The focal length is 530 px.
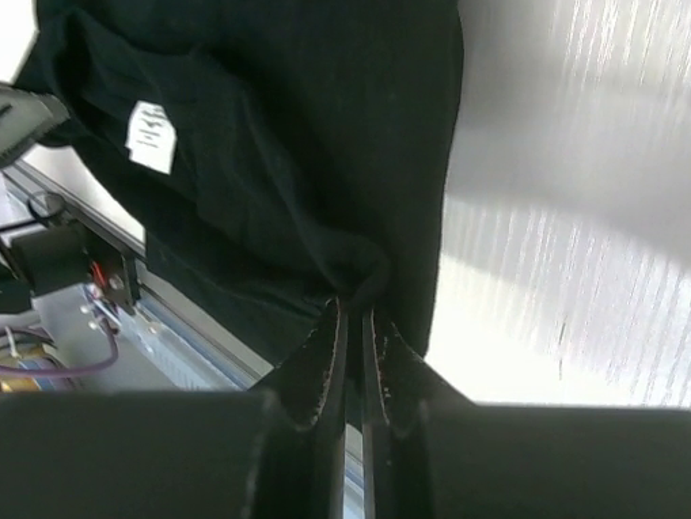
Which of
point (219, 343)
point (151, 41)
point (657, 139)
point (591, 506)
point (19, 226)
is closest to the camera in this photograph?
point (591, 506)

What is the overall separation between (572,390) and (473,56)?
0.125 m

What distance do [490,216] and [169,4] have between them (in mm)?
180

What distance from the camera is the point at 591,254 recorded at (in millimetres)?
170

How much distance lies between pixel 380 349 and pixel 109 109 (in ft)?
0.934

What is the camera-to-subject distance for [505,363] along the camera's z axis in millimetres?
210

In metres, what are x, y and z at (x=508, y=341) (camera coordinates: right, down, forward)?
(0.064, 0.032, 0.206)

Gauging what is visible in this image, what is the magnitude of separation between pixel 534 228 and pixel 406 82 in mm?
67

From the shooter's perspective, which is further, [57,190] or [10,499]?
[57,190]

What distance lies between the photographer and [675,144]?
14.3cm

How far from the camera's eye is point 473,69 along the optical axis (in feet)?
0.587

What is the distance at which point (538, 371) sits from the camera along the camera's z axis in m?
0.200

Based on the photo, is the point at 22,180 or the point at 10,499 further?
the point at 22,180

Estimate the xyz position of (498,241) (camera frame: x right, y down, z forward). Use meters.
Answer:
(0.057, -0.007, 0.194)

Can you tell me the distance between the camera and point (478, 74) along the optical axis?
0.584 feet

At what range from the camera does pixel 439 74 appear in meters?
0.166

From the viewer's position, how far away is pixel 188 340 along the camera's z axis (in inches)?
17.40
